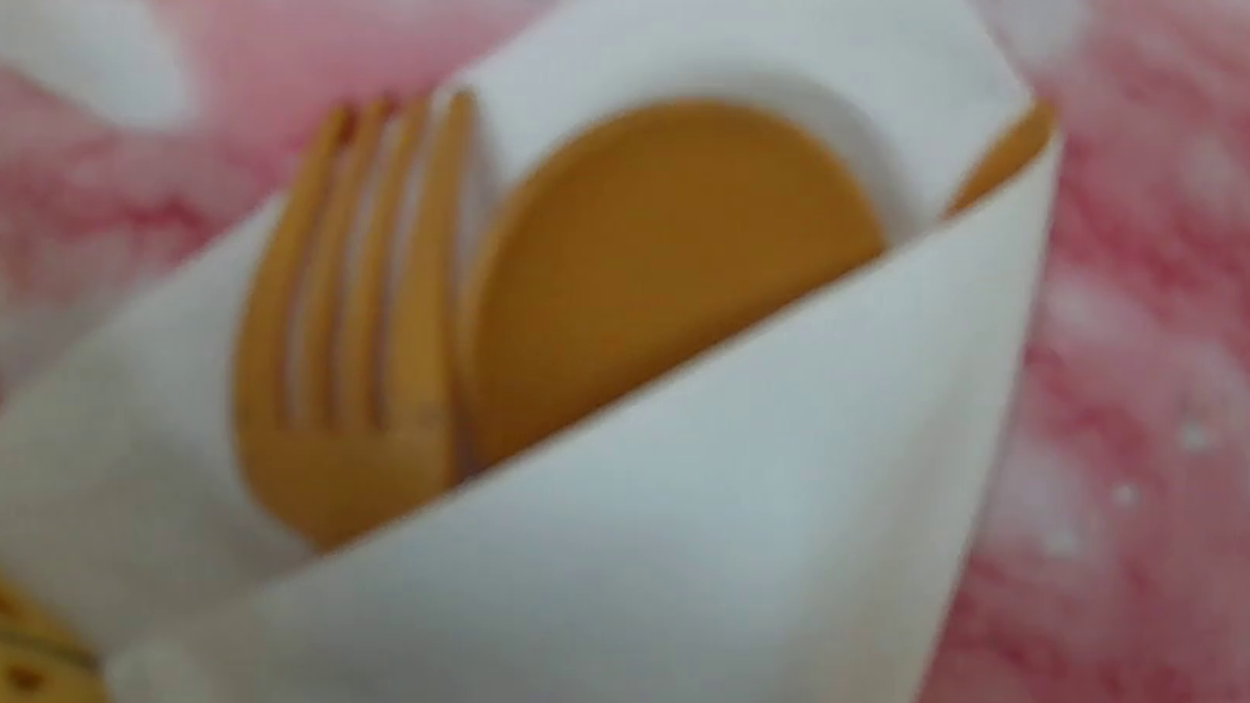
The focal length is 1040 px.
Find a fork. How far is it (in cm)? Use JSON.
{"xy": [346, 435], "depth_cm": 10.1}
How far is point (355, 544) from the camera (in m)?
0.100
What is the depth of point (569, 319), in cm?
10.0
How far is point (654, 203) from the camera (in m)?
0.100
